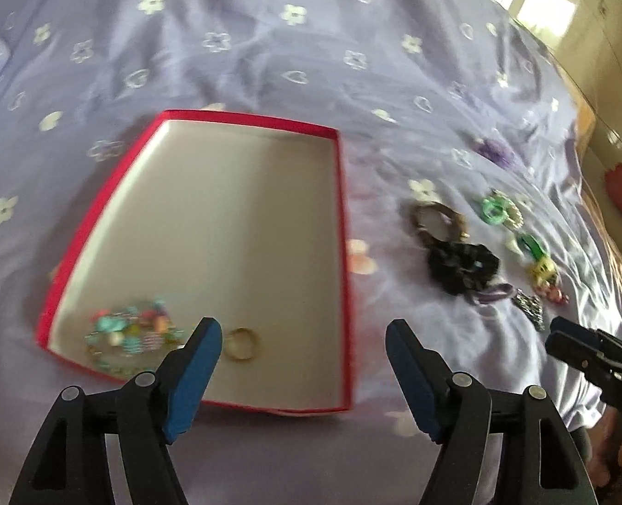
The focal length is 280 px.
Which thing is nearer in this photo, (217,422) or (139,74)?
(217,422)

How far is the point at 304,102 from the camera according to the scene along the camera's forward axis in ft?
1.159

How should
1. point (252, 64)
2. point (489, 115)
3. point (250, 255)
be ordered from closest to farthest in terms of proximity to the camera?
point (250, 255) → point (252, 64) → point (489, 115)

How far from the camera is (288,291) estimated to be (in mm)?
211

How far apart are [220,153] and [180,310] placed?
179mm

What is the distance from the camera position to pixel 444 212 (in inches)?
11.96

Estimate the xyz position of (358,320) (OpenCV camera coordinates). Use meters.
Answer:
(0.036, 0.050, 0.205)

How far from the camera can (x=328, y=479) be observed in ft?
0.383

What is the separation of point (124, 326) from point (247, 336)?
8.4 cm

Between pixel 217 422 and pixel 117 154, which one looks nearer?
pixel 217 422

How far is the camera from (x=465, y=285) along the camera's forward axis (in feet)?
0.733

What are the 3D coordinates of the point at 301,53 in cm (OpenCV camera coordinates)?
(-1.3, -33.6, 39.5)

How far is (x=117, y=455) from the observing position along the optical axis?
0.357 ft

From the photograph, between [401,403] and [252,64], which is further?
[252,64]

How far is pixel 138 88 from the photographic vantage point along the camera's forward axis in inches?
11.70

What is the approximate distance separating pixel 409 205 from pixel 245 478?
29.1 cm

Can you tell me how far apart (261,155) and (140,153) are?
133 millimetres

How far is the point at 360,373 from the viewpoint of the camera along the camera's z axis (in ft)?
0.595

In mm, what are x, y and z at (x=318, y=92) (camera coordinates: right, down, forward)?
(13, -234, 368)

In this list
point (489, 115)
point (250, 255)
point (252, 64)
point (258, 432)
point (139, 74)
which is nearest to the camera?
point (258, 432)

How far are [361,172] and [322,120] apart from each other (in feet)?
0.320

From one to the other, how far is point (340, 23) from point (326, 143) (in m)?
0.304

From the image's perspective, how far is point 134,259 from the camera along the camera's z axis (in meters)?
0.196
